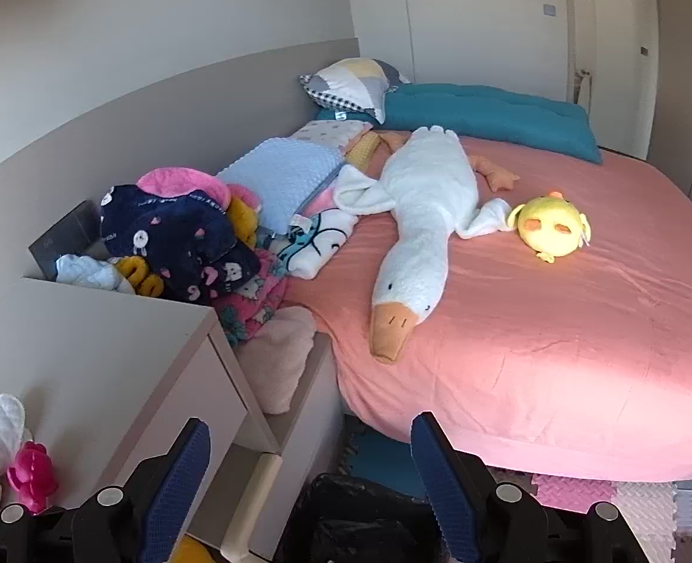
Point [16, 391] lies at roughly 27.7cm from the camera.
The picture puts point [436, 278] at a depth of 68.3cm.
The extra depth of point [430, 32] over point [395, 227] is 119.6cm.
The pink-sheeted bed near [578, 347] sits 62.7cm from the camera.
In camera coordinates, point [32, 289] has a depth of 44.5cm.
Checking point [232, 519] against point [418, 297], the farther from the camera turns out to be point [418, 297].
